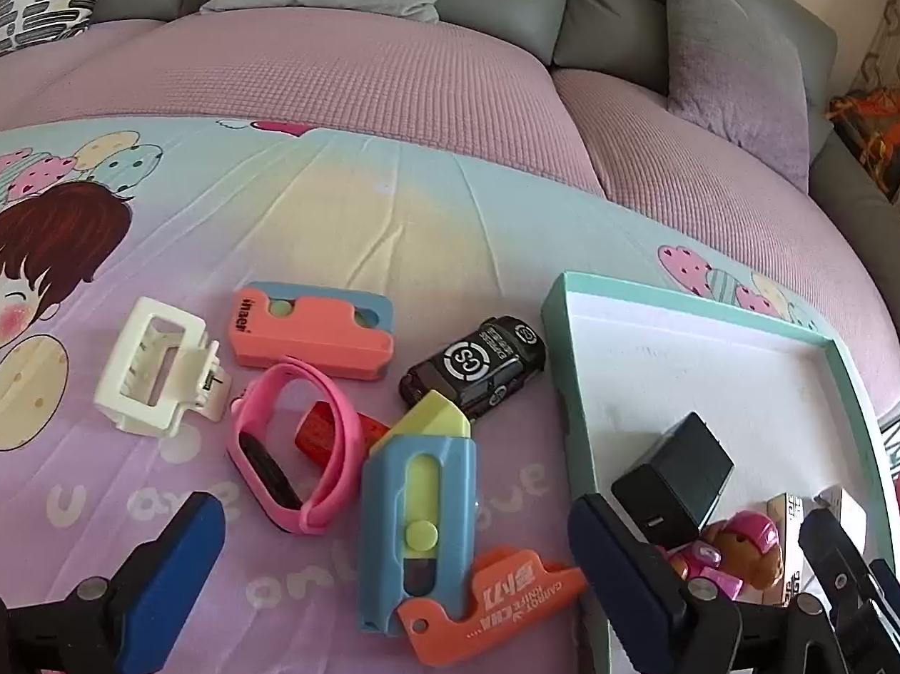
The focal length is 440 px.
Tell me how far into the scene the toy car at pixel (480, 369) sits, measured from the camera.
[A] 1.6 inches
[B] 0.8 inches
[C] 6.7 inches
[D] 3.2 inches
[C]

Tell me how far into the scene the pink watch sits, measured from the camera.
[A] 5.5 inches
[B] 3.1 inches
[A]

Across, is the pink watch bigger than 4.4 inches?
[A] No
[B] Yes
[A]

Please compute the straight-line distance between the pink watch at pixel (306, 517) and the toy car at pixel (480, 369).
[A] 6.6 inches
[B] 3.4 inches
[B]

